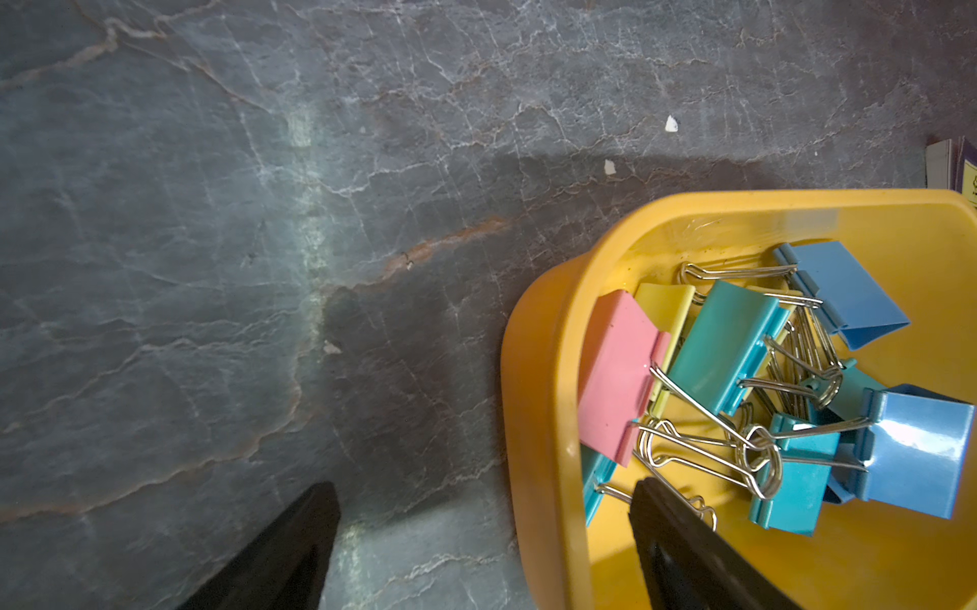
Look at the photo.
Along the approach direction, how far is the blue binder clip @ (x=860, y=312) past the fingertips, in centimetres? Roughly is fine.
Something like 8 centimetres.

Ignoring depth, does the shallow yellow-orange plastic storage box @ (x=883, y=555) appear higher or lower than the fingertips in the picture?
In the picture, the shallow yellow-orange plastic storage box @ (x=883, y=555) appears lower than the fingertips.

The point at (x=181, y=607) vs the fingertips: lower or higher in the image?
In the image, the point at (x=181, y=607) appears lower than the fingertips.

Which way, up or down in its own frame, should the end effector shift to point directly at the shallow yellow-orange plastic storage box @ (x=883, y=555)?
The gripper should go down.

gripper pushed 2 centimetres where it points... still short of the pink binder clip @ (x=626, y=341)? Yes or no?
yes

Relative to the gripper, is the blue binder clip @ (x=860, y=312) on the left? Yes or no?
no

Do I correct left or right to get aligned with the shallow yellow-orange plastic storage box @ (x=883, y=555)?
Looks like right.

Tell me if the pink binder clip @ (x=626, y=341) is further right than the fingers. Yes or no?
yes

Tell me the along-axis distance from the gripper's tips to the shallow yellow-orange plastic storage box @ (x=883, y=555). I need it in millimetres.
Approx. 33 millimetres.

